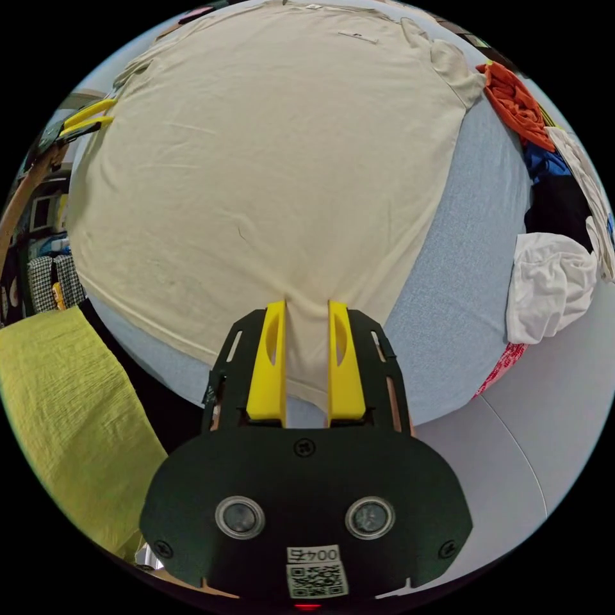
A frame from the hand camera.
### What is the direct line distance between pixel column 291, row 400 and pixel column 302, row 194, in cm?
30.5 centimetres.

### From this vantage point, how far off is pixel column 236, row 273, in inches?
7.9 inches.

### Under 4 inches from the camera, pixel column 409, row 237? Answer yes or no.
No.

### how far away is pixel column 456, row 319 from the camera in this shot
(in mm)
237 millimetres.

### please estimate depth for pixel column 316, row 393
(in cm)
27.7 centimetres.

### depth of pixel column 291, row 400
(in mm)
288 millimetres.

